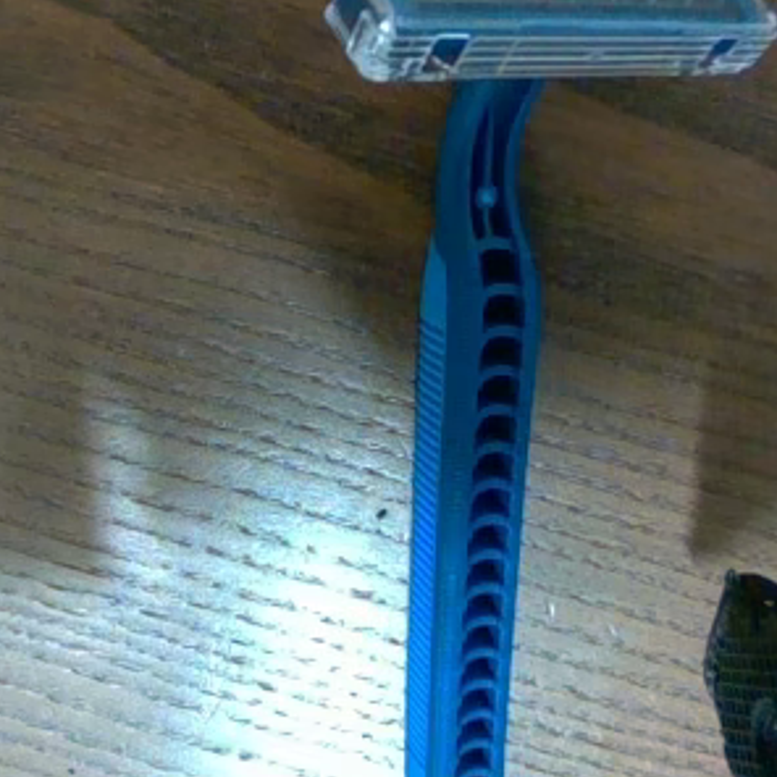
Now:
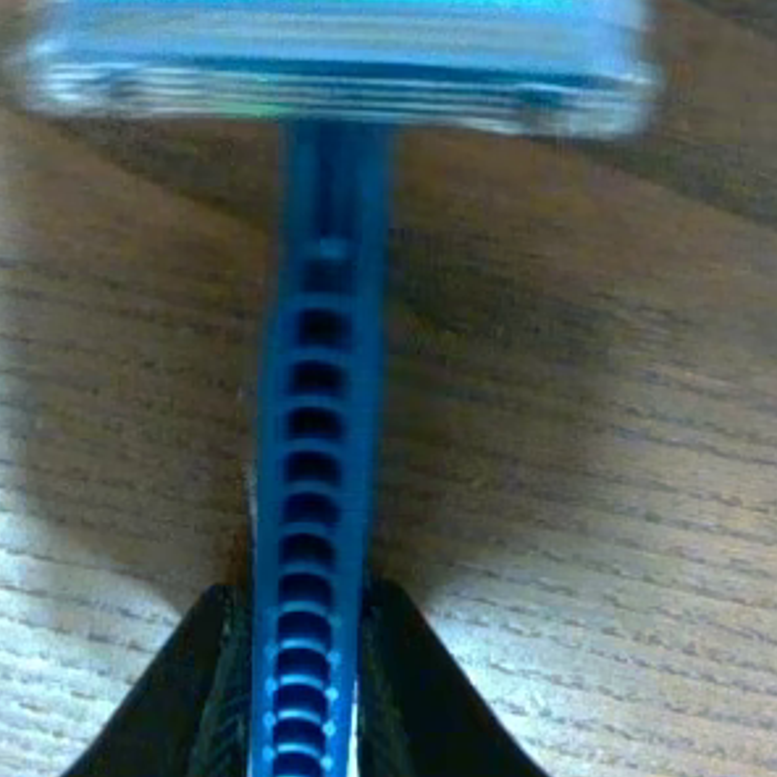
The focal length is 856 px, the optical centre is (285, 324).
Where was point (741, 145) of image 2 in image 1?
out of view
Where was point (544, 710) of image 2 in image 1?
[617, 641]
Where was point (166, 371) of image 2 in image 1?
[299, 310]
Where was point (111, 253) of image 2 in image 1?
[259, 201]
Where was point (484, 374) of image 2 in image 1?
[583, 325]
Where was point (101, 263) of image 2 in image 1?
[249, 211]
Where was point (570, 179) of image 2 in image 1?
[673, 152]
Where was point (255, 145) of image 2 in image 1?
[395, 110]
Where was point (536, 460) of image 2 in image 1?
[625, 407]
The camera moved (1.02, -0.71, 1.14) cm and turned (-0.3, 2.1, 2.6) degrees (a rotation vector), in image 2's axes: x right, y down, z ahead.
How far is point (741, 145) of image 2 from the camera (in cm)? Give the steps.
Same point in image 1: out of view, so can't triangulate
Depth by eye ≈ 8.1 cm
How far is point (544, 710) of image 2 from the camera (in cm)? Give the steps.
Same point in image 1: (617, 641)
Lens distortion: small
Without the rotation = (617, 641) rotated by (0.3, -2.1, -2.6) degrees = (594, 617)
Shift in y = 617 - 710 = -93 px
Pixels from centre = 617 - 324 = 293 px
Depth = (focal length · move down - pixels from centre · move ahead) / shift = (856 · (-0.71) - 293 · 1.14) / (-93) = (-607.76 - 334.02) / (-93) = -941.78 / (-93) = 10.1 cm
